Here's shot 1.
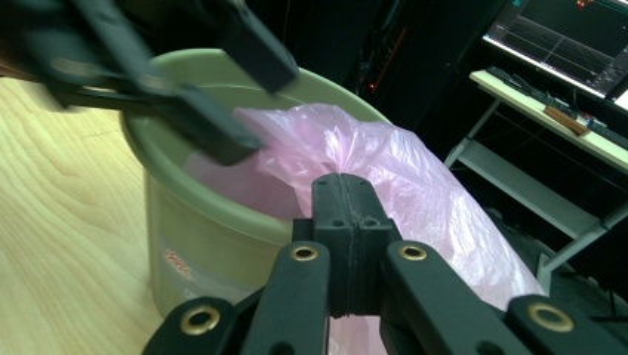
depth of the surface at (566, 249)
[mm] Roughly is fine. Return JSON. {"estimate_mm": 1662}
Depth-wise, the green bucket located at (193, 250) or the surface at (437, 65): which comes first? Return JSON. {"estimate": "green bucket located at (193, 250)"}
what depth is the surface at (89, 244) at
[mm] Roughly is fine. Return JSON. {"estimate_mm": 309}
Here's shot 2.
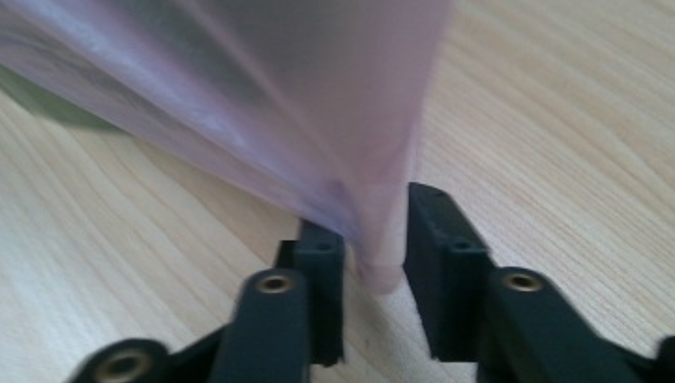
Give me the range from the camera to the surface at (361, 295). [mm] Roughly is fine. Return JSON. {"estimate_mm": 107}
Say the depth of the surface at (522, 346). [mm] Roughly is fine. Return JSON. {"estimate_mm": 55}
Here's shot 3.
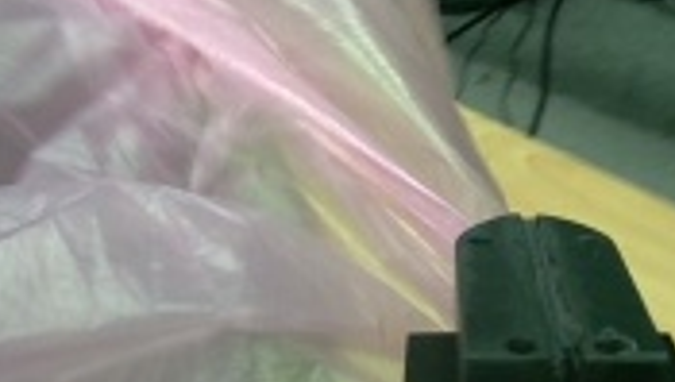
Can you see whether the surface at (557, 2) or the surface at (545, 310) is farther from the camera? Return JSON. {"estimate": "surface at (557, 2)"}
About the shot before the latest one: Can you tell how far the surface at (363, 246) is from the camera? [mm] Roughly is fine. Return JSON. {"estimate_mm": 108}
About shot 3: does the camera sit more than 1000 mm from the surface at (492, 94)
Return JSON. {"estimate": true}
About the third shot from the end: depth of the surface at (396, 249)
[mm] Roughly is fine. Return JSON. {"estimate_mm": 74}
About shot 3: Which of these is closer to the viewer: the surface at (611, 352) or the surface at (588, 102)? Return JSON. {"estimate": "surface at (611, 352)"}
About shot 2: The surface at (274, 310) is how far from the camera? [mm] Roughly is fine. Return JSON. {"estimate_mm": 63}
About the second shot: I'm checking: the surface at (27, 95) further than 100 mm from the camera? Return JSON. {"estimate": true}
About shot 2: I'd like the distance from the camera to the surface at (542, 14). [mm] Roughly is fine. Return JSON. {"estimate_mm": 201}
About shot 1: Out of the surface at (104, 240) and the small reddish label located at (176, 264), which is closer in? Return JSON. {"estimate": "small reddish label located at (176, 264)"}
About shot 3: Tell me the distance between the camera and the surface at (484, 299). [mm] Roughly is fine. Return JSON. {"estimate_mm": 89}
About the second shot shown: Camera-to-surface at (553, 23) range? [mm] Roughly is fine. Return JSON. {"estimate_mm": 198}
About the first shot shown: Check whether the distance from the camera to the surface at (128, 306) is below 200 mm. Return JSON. {"estimate": false}
